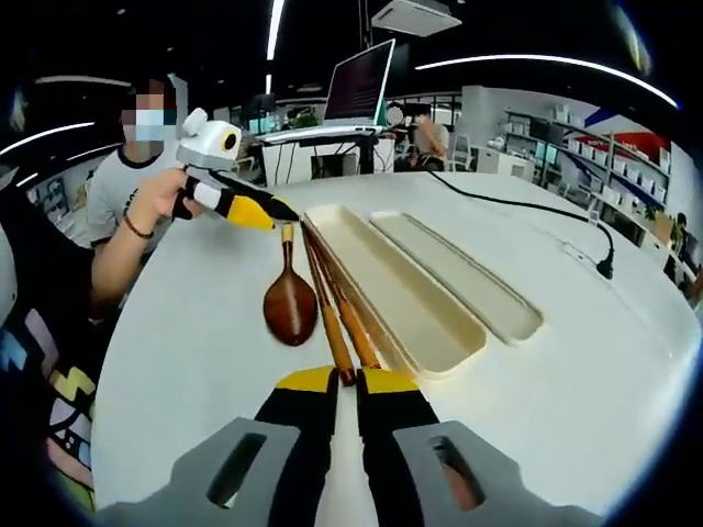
Q: Camera-to-laptop @ (x=358, y=81) range?
(1) 2.3 inches
(2) 4.7 inches
(3) 9.5 inches
(4) 19.1 inches
A: 4
Q: Report the depth value at point (x=263, y=120).
(1) 87.3 inches
(2) 123.7 inches
A: 2
Q: What's the distance to point (x=448, y=105) from the camera position?
(1) 170.8 inches
(2) 271.8 inches
(3) 432.7 inches
A: 1
Q: How much greater is the camera distance to point (x=487, y=276) than to the wooden spoon @ (x=290, y=303)?
(1) 2.7 inches
(2) 1.6 inches
(3) 4.8 inches
(4) 0.9 inches
A: 2
Q: If I'm looking through this camera, how far away is point (x=391, y=168)?
(1) 77.2 inches
(2) 16.3 inches
(3) 35.4 inches
(4) 7.5 inches
A: 1
Q: Point (x=395, y=208) — depth?
(1) 13.8 inches
(2) 7.7 inches
A: 1
